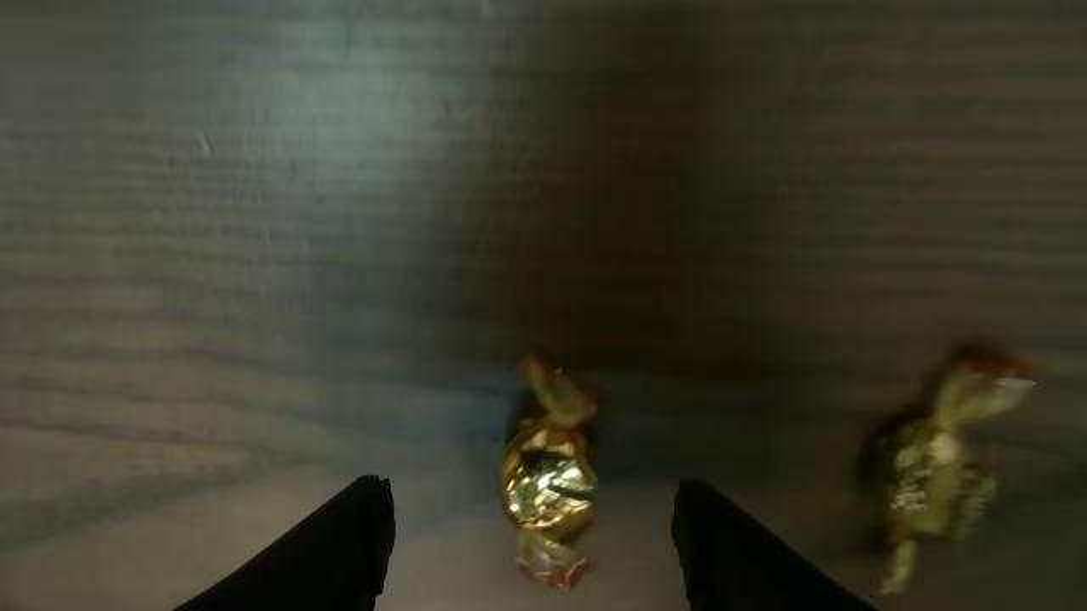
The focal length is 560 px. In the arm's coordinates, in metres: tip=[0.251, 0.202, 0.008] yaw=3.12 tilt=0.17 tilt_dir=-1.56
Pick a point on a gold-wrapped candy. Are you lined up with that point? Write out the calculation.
Gold-wrapped candy: pixel (547, 474)
Going straight down, the gripper lands at: (543, 435)
Gap right in the picture ≈ 0.001 m
Gap up in the picture ≈ -0.007 m
Picture right, in the arm's axes = (cos(yaw), sin(yaw)) = (cos(3.12), sin(3.12)) = (-1.000, 0.022)
Picture up, in the arm's axes = (-sin(yaw), cos(yaw)) = (-0.022, -1.000)
Move = gap right × picture right + gap up × picture up = 0.001 × (-1.000, 0.022) + (-0.007) × (-0.022, -1.000) = (-0.001, 0.007) m
New position = tip + move = (0.251, 0.202) + (-0.001, 0.007) = (0.250, 0.209) m
Distance to move = √((-0.001)² + 0.007²) = 0.007 m
Lined up (within 0.02 m)? 0.007 < 0.02, so yes
